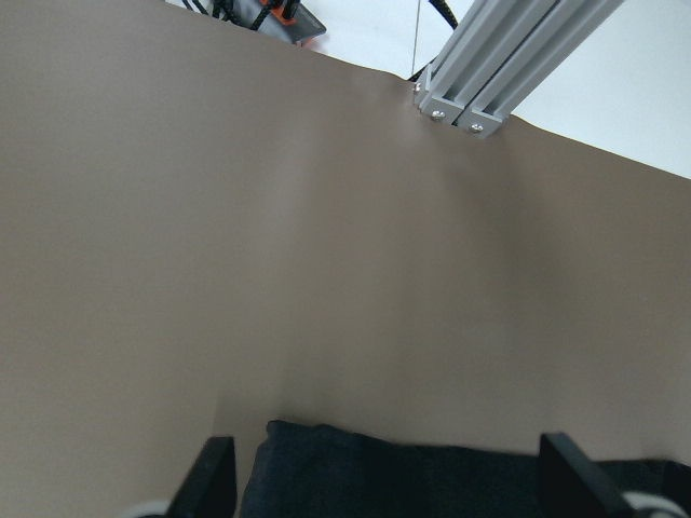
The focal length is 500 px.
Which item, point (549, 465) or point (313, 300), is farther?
point (313, 300)

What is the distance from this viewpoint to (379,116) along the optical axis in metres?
0.377

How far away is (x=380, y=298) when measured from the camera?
1.056ft

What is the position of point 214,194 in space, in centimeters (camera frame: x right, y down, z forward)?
(-8.3, -4.2, 31.5)

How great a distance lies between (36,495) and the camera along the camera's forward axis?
0.225 metres

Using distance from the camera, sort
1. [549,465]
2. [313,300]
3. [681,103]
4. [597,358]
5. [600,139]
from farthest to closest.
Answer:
[681,103] > [600,139] > [597,358] > [313,300] > [549,465]

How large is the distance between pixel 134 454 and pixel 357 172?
0.728 ft

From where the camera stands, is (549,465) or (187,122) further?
(187,122)

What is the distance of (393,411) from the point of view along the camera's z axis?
294 mm

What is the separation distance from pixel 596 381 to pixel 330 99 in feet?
0.902

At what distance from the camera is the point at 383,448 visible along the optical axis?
28.3 cm

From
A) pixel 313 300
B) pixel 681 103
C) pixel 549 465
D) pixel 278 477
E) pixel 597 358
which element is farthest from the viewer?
pixel 681 103

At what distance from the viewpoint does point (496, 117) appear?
1.251 feet

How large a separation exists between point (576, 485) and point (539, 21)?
277 millimetres

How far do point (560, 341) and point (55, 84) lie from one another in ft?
1.222

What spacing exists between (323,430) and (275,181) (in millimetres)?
159

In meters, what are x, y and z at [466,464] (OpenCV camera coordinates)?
(0.071, 0.119, 0.294)

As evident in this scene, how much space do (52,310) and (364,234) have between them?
18.7cm

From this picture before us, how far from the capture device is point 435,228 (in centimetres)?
35.7

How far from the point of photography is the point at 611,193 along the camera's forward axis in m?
0.417

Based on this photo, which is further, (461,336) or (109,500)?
(461,336)

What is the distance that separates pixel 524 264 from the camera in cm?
36.8

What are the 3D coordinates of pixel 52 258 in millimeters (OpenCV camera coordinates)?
(-158, -2, 270)
